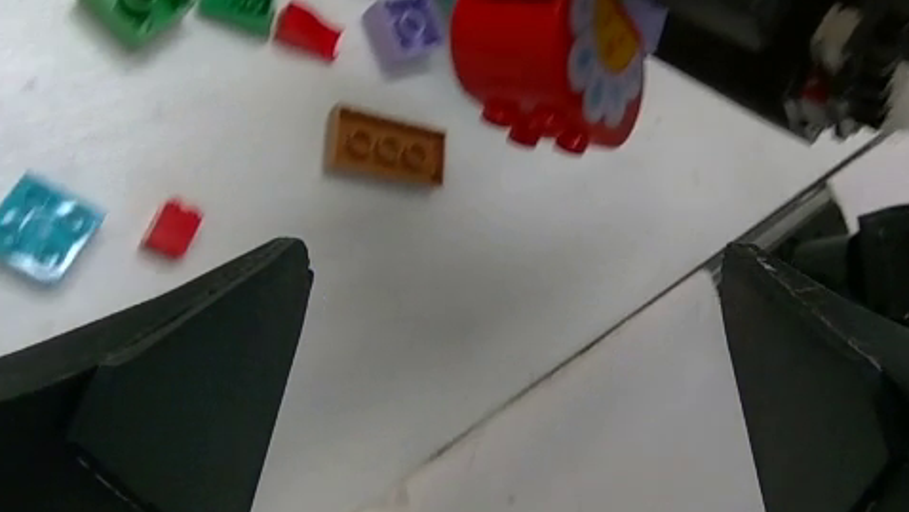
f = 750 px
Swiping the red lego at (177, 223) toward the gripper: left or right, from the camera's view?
right
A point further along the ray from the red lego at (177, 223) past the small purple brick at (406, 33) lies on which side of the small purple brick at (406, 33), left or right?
right
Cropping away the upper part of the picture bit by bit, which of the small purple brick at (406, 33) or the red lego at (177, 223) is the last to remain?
the red lego
